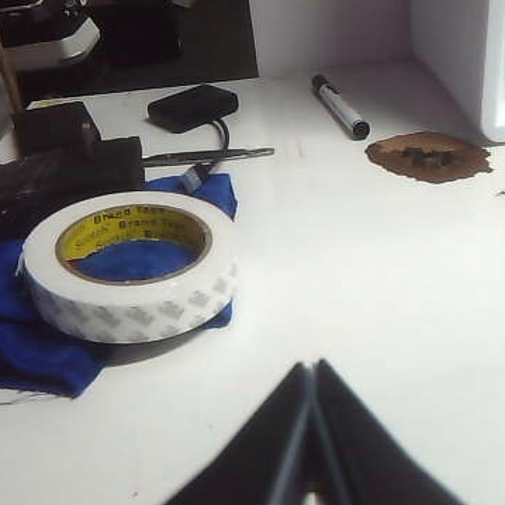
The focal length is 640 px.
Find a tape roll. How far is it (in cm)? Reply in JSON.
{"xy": [117, 312], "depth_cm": 30.4}
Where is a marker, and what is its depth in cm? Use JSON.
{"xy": [358, 127], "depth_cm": 54.5}
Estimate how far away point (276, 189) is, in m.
0.481
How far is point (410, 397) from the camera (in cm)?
29.8
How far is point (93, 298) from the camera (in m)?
0.304
